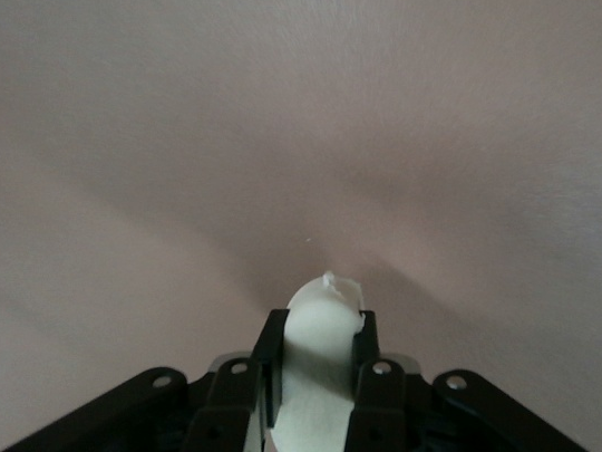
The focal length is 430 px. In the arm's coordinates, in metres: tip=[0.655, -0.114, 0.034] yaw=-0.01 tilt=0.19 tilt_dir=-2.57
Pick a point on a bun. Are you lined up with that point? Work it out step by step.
Bun: pixel (319, 357)
Spot straight below the gripper: (320, 352)
Error right in the image ≈ 0.006 m
Error up in the image ≈ 0.014 m
Image right, in the arm's axes = (cos(yaw), sin(yaw)) = (cos(-0.01), sin(-0.01)) = (1.000, -0.010)
Image up, in the arm's axes = (-sin(yaw), cos(yaw)) = (0.010, 1.000)
Move = error right × image right + error up × image up = 0.006 × (1.000, -0.010) + 0.014 × (0.010, 1.000) = (0.006, 0.014) m
New position = tip + move = (0.655, -0.114) + (0.006, 0.014) = (0.661, -0.100) m
Length of the move = √(0.006² + 0.014²) = 0.015 m
Lined up (within 0.02 m)? 0.015 < 0.02, so yes
